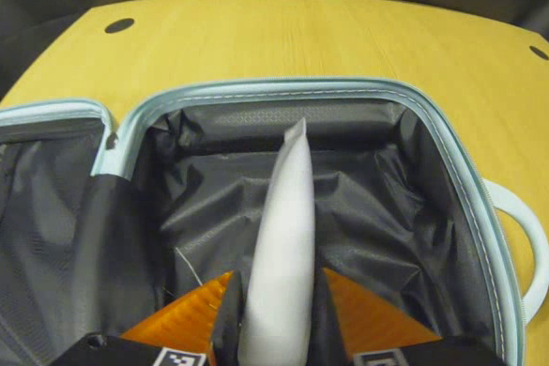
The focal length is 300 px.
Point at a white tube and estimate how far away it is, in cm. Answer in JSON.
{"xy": [275, 327], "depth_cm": 9.7}
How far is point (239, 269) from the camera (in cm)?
19.1
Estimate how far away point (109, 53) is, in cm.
37.4
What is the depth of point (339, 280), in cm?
12.1
